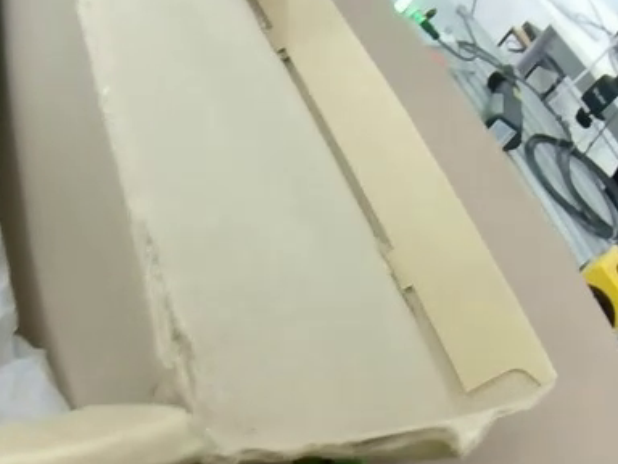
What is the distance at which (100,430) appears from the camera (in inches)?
2.42

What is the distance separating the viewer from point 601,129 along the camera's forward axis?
0.93 meters

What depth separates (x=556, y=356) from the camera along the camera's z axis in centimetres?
32.3

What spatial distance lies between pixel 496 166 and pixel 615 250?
321mm

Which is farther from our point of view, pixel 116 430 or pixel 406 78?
pixel 406 78

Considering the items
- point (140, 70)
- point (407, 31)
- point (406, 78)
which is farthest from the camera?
point (407, 31)

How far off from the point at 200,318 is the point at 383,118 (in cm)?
24.8

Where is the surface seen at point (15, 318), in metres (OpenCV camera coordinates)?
(-0.078, 0.022, 0.141)

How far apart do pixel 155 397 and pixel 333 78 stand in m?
0.28

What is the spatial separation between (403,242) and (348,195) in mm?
36

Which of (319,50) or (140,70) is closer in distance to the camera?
(140,70)

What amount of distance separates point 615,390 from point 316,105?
0.26m

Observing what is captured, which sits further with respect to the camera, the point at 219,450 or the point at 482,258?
the point at 482,258

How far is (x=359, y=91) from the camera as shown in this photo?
32.2cm

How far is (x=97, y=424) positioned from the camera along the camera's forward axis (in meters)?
0.06

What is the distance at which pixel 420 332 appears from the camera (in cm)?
26.8

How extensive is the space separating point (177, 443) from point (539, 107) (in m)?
0.98

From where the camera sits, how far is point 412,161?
29.9 centimetres

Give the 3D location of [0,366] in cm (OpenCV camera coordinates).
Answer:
(-7.5, 3.2, 12.5)

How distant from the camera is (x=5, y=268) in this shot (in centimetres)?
14.4

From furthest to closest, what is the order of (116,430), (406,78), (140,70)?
(406,78) > (140,70) > (116,430)

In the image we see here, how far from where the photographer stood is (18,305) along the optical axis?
0.15 m

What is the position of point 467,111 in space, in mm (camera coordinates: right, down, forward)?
(127, -96, 450)
